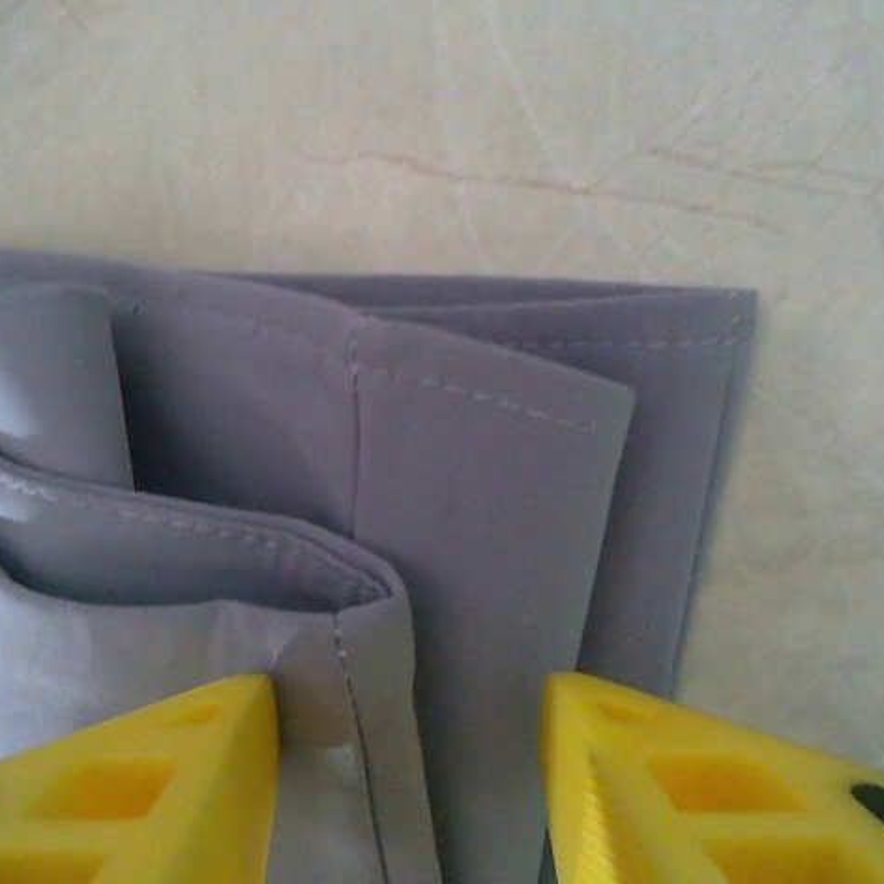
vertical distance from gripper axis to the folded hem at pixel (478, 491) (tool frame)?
Go 21 mm up.

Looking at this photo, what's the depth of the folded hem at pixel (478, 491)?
Depth: 101 mm.

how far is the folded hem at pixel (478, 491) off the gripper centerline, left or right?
10 mm right, roughly.

